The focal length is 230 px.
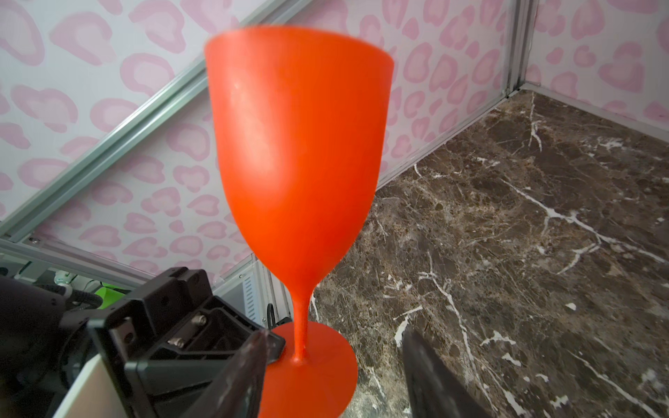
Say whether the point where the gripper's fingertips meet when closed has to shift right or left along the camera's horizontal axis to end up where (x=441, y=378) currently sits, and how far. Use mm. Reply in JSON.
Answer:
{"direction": "right", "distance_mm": 30}

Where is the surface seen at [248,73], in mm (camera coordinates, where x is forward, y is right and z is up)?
(81, -29, 44)

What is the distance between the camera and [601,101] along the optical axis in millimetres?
456

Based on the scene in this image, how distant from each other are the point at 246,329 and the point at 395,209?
16.96 inches

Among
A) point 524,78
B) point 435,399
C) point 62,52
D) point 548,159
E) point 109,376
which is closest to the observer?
point 435,399

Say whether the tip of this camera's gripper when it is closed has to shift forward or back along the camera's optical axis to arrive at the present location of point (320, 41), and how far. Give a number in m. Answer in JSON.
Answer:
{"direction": "back", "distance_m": 0.019}

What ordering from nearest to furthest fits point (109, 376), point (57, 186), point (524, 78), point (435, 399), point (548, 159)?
point (435, 399) < point (109, 376) < point (57, 186) < point (548, 159) < point (524, 78)

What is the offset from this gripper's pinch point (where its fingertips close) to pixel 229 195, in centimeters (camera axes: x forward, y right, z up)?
(1.6, -4.9, 5.7)

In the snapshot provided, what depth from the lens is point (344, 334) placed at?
1.477 ft

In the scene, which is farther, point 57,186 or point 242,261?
point 242,261

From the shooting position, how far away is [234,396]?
6.2 centimetres

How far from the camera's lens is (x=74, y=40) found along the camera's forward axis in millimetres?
313

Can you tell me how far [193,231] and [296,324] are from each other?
527 mm

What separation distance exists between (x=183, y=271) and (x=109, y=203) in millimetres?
420

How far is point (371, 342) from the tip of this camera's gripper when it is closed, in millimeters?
376

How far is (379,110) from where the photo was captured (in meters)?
0.099

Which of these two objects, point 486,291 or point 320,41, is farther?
point 486,291

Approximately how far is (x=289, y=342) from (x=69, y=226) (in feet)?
1.853

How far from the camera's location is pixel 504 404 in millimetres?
312

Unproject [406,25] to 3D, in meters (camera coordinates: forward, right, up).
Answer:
(0.441, 0.141, 0.325)

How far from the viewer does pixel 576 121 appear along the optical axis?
456 mm

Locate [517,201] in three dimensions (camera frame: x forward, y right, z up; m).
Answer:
(0.430, 0.341, 0.014)

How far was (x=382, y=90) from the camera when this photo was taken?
9.7 centimetres

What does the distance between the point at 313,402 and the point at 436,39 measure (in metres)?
0.592

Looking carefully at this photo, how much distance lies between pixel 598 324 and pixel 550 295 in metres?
0.052

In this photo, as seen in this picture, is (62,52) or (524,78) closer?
(62,52)

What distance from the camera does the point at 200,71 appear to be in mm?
352
